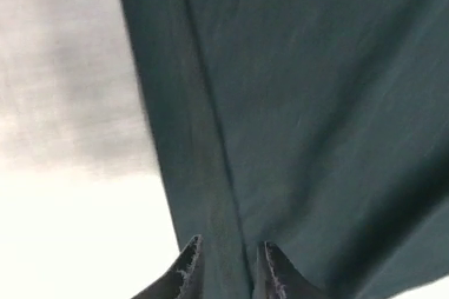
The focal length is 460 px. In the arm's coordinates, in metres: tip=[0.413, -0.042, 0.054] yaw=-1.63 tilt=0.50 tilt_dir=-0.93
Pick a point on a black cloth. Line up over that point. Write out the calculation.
Black cloth: at (380, 84)
Going straight down, the gripper lands at: (196, 189)
Gap right in the image ~ 0.076 m
Gap up in the image ~ 0.034 m
Image right, in the arm's axes = (cos(yaw), sin(yaw)) = (cos(-1.63), sin(-1.63)) = (-0.059, -0.998)
Image up, in the arm's axes = (-sin(yaw), cos(yaw)) = (0.998, -0.059)
Move = gap right * image right + gap up * image up = 0.076 * (-0.059, -0.998) + 0.034 * (0.998, -0.059) = (0.029, -0.078) m
New position = tip + move = (0.413, -0.042) + (0.029, -0.078) = (0.442, -0.120) m
Distance to move = sqrt(0.029**2 + (-0.078)**2) = 0.083 m
Lined up to begin with (within 0.02 m)? 0.083 >= 0.02, so no
